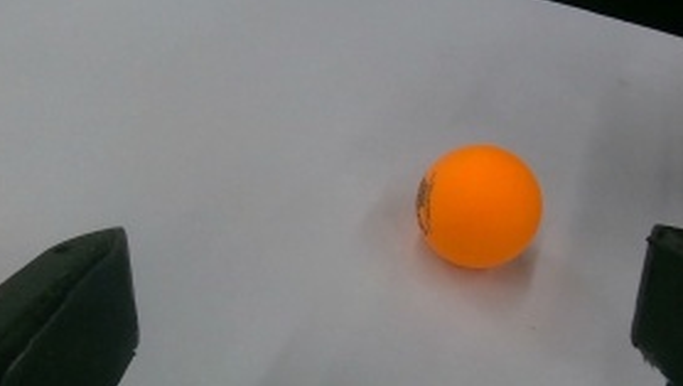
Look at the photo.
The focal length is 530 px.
* **the ball at 480,205 depth (from camera):** 15.8 centimeters
* **the surface at 47,15 depth estimate:** 28.1 centimeters
* **closer one (the surface at 465,129, the surface at 667,87):** the surface at 465,129
* **distance camera to the surface at 156,190:** 19.3 centimeters
* **depth at the surface at 357,104:** 25.0 centimeters
* **distant one of the surface at 72,335, the surface at 141,52:** the surface at 141,52
